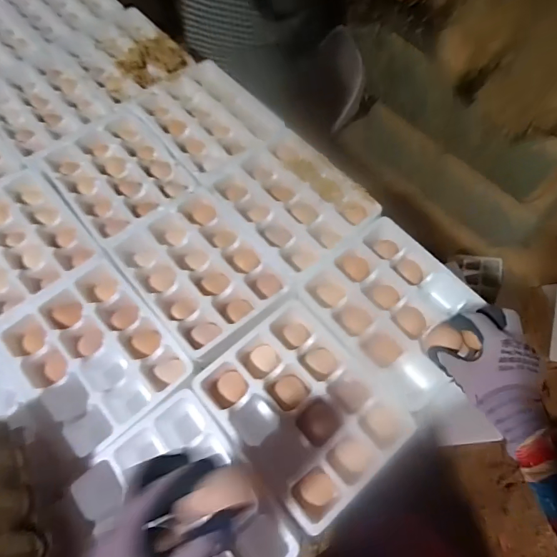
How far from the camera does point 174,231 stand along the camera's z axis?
66.0 cm

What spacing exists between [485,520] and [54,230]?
130.0cm

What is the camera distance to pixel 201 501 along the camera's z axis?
0.298 meters

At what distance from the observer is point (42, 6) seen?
973 mm

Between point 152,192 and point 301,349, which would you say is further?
point 152,192

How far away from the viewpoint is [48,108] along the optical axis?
82.3 cm

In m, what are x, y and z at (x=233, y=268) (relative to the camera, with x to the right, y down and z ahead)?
(-0.065, -0.013, 0.618)

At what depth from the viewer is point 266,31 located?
1.002m

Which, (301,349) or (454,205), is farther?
(454,205)

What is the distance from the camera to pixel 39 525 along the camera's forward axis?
1.431 feet

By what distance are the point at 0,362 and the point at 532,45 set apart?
3.528 feet

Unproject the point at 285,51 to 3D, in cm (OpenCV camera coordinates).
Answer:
(2.5, -56.5, 103.4)

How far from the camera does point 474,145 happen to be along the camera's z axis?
1.081m

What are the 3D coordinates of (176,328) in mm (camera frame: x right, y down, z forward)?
(-138, 72, 554)

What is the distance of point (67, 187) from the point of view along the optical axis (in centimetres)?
72.2

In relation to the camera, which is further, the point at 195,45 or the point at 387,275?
the point at 195,45

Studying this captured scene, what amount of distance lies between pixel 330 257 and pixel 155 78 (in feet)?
1.691

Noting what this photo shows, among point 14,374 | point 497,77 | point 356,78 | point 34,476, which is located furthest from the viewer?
point 356,78

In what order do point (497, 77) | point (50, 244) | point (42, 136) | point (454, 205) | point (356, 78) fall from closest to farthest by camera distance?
point (50, 244)
point (42, 136)
point (497, 77)
point (454, 205)
point (356, 78)

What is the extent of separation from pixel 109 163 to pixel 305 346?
0.487m

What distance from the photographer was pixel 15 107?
82.2 centimetres

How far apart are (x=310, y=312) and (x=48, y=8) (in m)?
0.942

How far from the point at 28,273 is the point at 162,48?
0.497m
